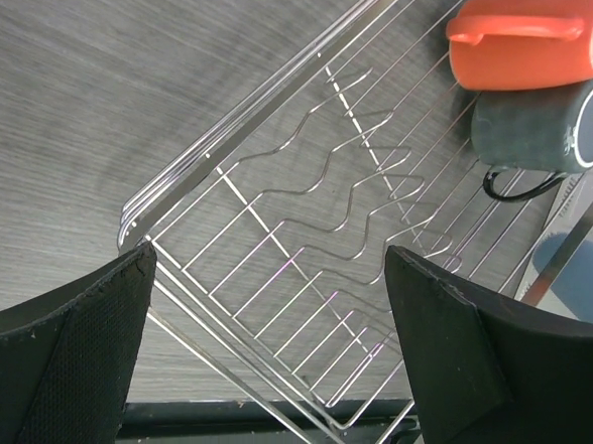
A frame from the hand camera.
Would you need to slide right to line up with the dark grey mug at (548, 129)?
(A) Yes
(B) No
(A) Yes
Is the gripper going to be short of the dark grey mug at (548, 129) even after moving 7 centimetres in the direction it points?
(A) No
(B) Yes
(B) Yes
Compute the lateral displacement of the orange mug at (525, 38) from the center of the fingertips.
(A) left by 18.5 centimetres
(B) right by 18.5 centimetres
(B) right by 18.5 centimetres
